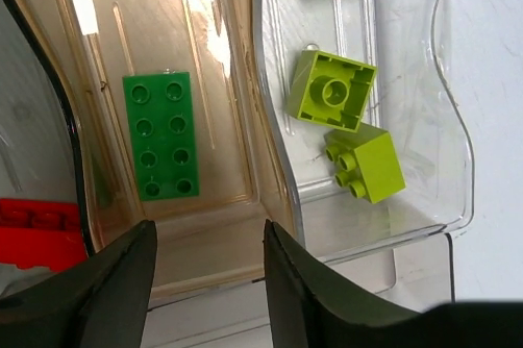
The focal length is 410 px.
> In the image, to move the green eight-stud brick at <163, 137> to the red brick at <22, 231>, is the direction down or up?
down
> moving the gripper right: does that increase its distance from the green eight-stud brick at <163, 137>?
Yes
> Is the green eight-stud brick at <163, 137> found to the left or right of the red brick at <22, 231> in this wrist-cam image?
right
